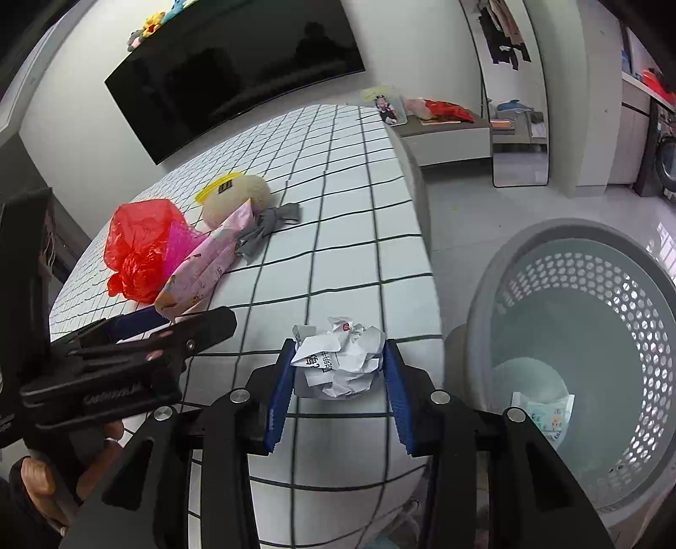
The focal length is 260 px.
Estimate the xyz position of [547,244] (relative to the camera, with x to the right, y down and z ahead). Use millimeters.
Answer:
(190, -40, 179)

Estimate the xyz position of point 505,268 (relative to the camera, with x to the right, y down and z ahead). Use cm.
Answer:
(12.4, -1.4, 16.5)

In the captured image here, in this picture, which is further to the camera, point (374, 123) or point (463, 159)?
point (463, 159)

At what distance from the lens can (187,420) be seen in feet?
0.218

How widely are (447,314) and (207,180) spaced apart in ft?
2.803

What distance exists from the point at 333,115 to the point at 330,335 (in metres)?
0.471

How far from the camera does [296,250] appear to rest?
0.201 meters

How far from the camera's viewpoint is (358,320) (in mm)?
146

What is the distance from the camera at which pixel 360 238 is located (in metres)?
0.186

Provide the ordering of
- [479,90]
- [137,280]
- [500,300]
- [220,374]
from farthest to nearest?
1. [479,90]
2. [137,280]
3. [500,300]
4. [220,374]

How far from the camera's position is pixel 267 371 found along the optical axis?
3.57 inches

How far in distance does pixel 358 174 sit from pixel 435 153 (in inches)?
45.87

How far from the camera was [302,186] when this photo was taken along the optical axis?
0.264 metres

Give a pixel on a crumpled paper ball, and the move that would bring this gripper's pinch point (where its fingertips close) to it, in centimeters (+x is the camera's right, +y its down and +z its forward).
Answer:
(338, 359), offset (-0.1, -0.7, -2.5)

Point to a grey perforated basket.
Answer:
[592,338]

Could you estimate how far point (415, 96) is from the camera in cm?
108.5

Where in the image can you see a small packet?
(545,416)

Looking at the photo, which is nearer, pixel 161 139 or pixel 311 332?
pixel 311 332

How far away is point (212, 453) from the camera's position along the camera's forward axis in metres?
0.051

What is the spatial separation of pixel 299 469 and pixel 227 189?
241mm
